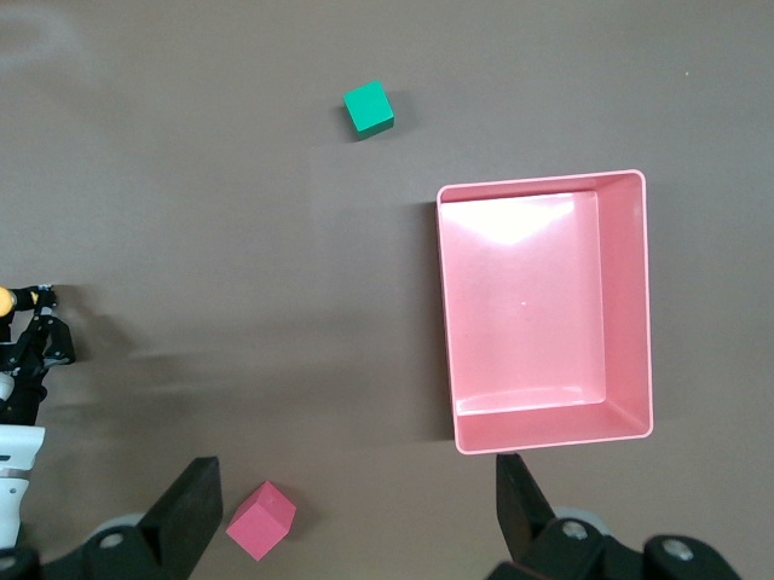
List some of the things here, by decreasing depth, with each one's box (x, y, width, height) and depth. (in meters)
pink plastic bin: [437, 170, 216, 284], 0.642 m
pink cube: [226, 481, 70, 80], 0.608 m
green cube: [343, 80, 51, 60], 0.572 m

